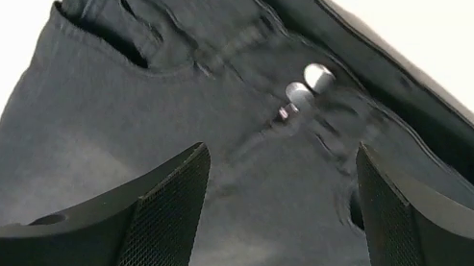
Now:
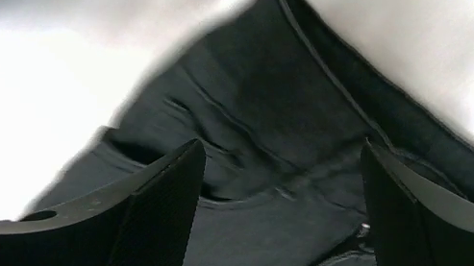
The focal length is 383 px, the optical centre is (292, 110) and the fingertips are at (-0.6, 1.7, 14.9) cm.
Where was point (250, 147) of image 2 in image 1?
[168, 23]
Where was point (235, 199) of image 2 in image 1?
[164, 71]
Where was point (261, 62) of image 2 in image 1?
out of view
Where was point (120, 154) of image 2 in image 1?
[72, 26]
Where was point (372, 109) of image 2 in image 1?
out of view
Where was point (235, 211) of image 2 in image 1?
[167, 84]
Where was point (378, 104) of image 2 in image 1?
out of view
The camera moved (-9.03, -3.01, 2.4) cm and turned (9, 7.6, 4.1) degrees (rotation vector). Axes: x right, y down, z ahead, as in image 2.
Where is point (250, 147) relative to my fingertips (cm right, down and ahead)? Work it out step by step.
Same point in image 1: (168, 23)
Lens distortion: small
Corrected for the turn = (168, 23) rotated by (-9, -7.6, -4.1) degrees = (108, 93)
Disparity in x = 108 - 250 = -142 px
Pixels from centre = 108 - 292 = -184 px
Depth = (focal length * move right - pixels from centre * move ahead) / disparity = (383 * (-9.03) - (-184) * 2.4) / (-142) = (-3458.49 - (-441.6)) / (-142) = -3016.89 / (-142) = 21.2 cm
Right of the camera = (x - centre x) * depth / focal length = (250 - 292) * 21.2 / 383 = -2.3 cm
Down from the camera = (y - centre y) * depth / focal length = (147 - 110) * 21.2 / 383 = 2.0 cm
From the fingertips = (right, down, depth) - fingertips = (-2.3, 2.0, 21.2) - (-0.6, 1.7, 14.9) = (-1.7, 0.3, 6.3) cm
Would closing now pinch that exact spot? no
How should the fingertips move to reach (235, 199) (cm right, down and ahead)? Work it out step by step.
Same point in image 1: (164, 71)
Lens distortion: small
Corrected for the turn = (164, 71) rotated by (-9, -7.6, -4.1) degrees = (104, 143)
Disparity in x = 104 - 235 = -131 px
Pixels from centre = 104 - 292 = -188 px
Depth = (focal length * move right - pixels from centre * move ahead) / disparity = (383 * (-9.03) - (-188) * 2.4) / (-131) = (-3458.49 - (-451.2)) / (-131) = -3007.29 / (-131) = 23.0 cm
Right of the camera = (x - centre x) * depth / focal length = (235 - 292) * 23.0 / 383 = -3.4 cm
Down from the camera = (y - centre y) * depth / focal length = (199 - 110) * 23.0 / 383 = 5.3 cm
From the fingertips = (right, down, depth) - fingertips = (-3.4, 5.3, 23.0) - (-0.6, 1.7, 14.9) = (-2.8, 3.6, 8.1) cm
Would closing now pinch that exact spot? no
